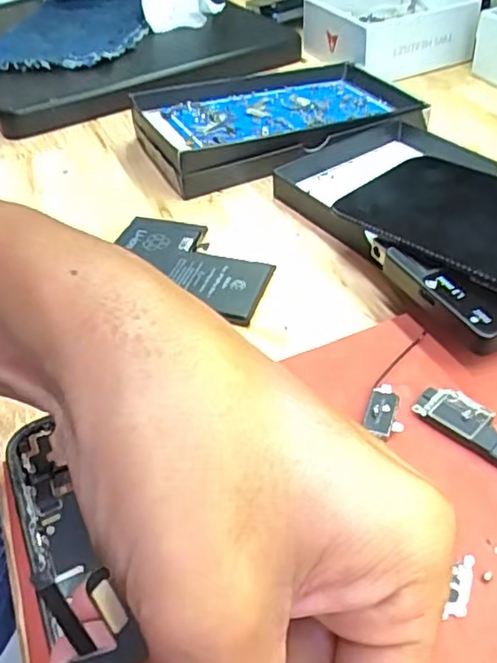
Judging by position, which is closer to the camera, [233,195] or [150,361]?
[150,361]

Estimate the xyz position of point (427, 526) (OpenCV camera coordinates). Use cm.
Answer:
(3.6, 4.0, 12.5)

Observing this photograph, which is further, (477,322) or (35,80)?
(35,80)

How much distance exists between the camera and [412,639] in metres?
0.129

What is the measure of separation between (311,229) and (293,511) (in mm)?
225

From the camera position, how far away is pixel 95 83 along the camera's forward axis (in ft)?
1.426

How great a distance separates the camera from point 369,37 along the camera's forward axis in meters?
0.410

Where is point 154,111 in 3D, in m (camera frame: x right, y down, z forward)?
(-0.064, -0.149, 0.404)

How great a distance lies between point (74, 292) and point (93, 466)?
0.124ft

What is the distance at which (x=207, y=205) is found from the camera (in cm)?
35.6

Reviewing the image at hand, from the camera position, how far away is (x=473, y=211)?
0.882 ft

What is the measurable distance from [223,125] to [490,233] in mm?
195

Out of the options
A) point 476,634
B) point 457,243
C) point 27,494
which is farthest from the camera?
point 457,243

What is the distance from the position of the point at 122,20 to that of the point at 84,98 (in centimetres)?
13.4

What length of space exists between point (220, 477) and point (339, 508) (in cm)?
2.5

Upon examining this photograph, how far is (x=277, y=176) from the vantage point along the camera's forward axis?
0.341 meters

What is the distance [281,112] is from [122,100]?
12.1 cm

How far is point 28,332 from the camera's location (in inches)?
5.41

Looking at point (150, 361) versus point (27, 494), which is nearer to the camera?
point (150, 361)

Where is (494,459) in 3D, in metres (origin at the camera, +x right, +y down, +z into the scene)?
(0.083, 0.043, 0.207)

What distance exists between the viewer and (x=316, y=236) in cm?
32.0

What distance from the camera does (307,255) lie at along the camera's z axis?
311mm

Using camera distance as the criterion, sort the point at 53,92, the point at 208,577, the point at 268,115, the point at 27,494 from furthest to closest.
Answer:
the point at 53,92
the point at 268,115
the point at 27,494
the point at 208,577
